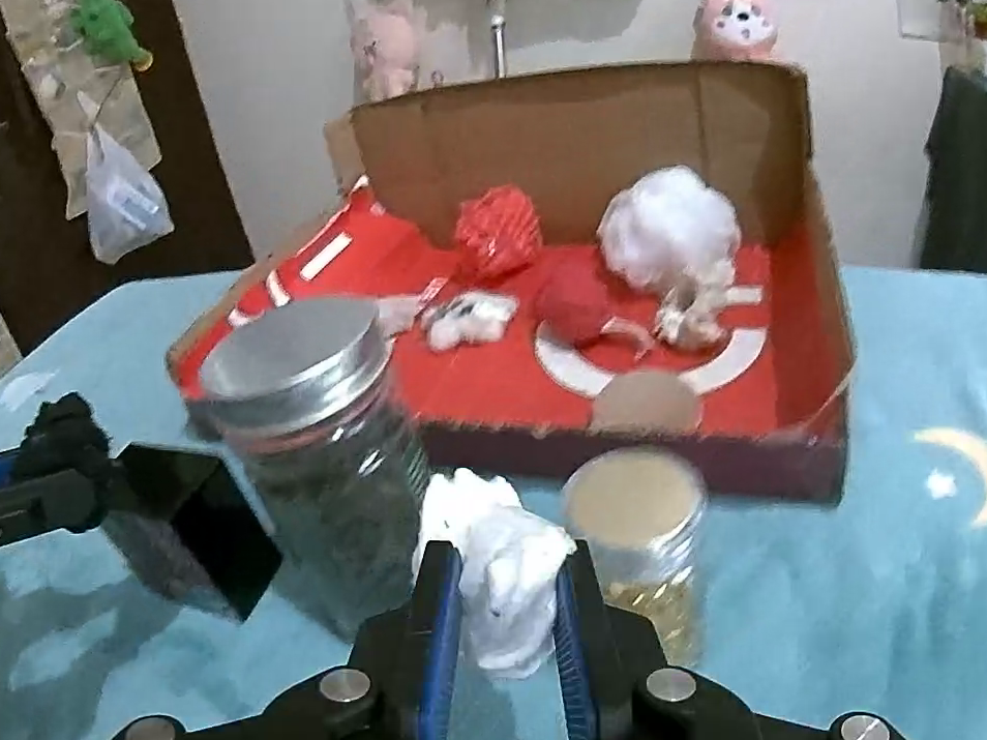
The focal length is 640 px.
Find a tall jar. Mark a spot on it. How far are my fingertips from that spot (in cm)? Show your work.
Where the fingertips would meet: at (505, 574), depth ≈ 12.9 cm
Tall jar: at (301, 394), depth ≈ 15.8 cm
Forward = object depth - fingertip depth = 15.8 - 12.9 = 2.9 cm
Right of the fingertips ≈ -5.2 cm
Down from the fingertips ≈ -3.7 cm
Distance = √(forward² + right² + down²) = √(2.9² + (-5.2)² + (-3.7)²) = 7.0 cm
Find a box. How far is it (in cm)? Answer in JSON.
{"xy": [571, 137], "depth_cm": 43.8}
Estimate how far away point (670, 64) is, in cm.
38.0
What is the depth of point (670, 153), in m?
0.42
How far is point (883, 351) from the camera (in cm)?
31.7
